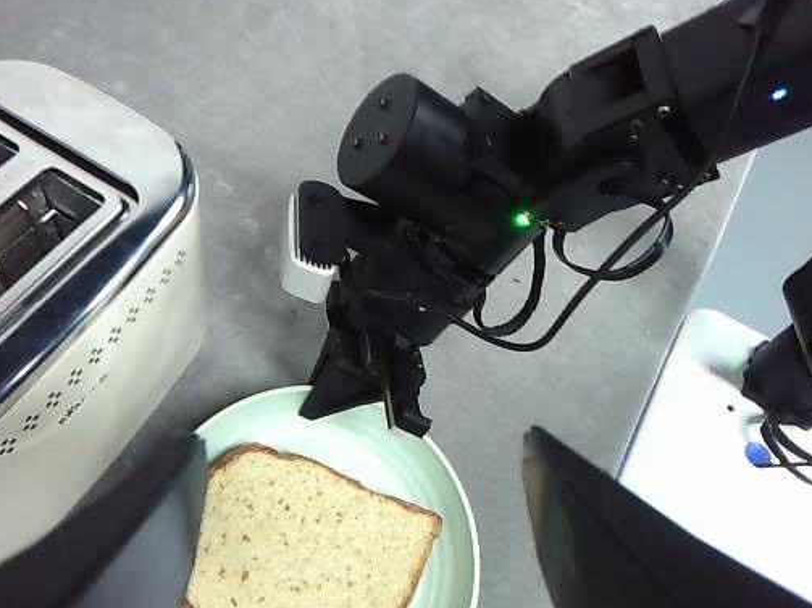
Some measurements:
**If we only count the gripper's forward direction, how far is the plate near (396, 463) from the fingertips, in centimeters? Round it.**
30

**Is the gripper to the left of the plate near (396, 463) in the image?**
Yes.

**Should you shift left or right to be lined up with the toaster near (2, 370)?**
left

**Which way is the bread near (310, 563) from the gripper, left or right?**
left

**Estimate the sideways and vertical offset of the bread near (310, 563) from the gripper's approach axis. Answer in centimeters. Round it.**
left: 3, down: 23

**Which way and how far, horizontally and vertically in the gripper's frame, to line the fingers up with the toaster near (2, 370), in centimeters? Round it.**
left: 15, down: 7

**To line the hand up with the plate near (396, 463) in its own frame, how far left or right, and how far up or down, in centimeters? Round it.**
right: 2, down: 21

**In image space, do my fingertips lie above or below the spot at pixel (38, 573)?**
Above.

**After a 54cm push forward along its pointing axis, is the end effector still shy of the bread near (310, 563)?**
No.

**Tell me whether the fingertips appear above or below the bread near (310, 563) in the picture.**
Above.

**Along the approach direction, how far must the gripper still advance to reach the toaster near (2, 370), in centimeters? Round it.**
17

